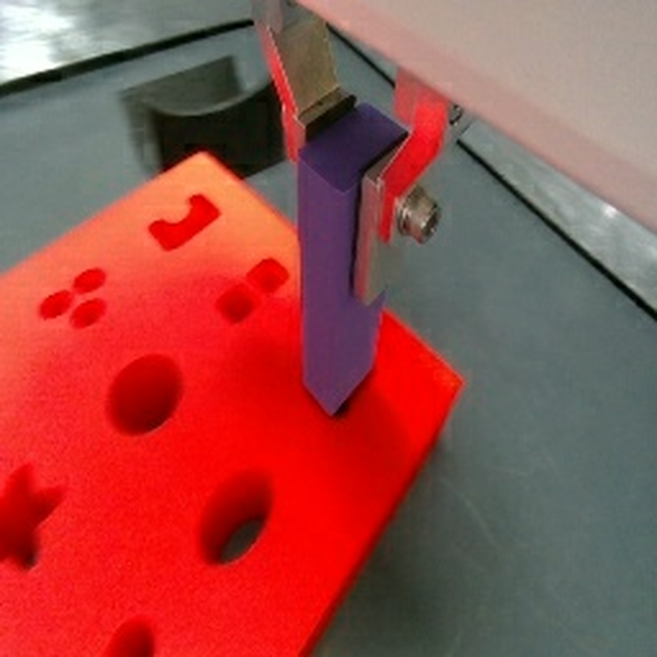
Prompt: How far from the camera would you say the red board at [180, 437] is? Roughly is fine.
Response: Close to 19 centimeters.

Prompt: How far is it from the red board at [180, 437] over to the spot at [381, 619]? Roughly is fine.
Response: Straight line: 12 centimeters.

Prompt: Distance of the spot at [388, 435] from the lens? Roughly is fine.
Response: Approximately 20 centimeters.

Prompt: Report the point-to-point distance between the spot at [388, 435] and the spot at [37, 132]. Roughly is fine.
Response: Somewhere around 41 centimeters.

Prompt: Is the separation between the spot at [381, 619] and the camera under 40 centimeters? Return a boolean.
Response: true

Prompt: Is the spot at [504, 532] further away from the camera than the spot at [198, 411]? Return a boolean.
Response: true

